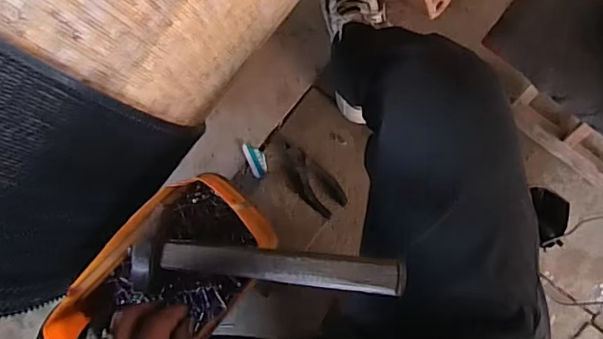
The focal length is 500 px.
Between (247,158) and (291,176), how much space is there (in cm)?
8.8

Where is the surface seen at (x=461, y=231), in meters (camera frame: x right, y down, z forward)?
(0.129, 0.050, 0.397)

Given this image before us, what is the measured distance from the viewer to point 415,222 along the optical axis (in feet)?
1.340

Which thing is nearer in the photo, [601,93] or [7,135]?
[7,135]

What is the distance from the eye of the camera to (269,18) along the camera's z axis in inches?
19.17

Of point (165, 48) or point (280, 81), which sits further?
point (280, 81)

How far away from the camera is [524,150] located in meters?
0.806

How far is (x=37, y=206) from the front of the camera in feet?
1.336

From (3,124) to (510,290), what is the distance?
405mm

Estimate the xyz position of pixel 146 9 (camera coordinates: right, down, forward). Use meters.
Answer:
(-0.111, -0.114, 0.362)

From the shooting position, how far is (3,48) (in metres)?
0.316

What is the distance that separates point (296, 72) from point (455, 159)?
0.530 metres

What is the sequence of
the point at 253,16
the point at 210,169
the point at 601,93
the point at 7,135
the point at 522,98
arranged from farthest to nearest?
the point at 210,169
the point at 522,98
the point at 601,93
the point at 253,16
the point at 7,135

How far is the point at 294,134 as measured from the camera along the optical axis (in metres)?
0.869

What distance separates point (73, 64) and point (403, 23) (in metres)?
0.625

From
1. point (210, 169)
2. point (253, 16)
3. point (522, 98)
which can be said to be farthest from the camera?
point (210, 169)

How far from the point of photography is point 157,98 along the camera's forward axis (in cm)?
42.5

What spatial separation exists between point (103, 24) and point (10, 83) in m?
0.071

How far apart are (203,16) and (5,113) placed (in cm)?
16.1

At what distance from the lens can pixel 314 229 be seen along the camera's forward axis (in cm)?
85.6

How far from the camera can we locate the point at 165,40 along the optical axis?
0.391 metres

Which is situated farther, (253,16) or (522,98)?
(522,98)

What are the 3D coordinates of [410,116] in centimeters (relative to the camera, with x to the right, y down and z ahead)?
(8.9, -4.3, 40.5)
